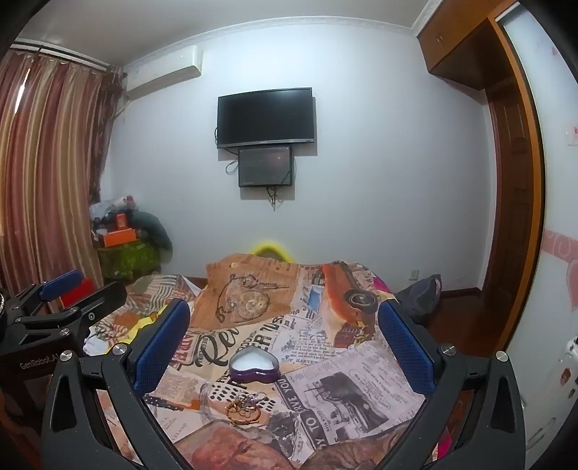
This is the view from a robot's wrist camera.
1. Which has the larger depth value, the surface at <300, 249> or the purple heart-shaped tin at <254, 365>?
surface at <300, 249>
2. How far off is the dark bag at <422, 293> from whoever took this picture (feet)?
4.4
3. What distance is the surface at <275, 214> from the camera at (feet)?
5.5
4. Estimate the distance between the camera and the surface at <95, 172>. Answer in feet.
5.0
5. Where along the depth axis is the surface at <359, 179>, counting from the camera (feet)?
5.0
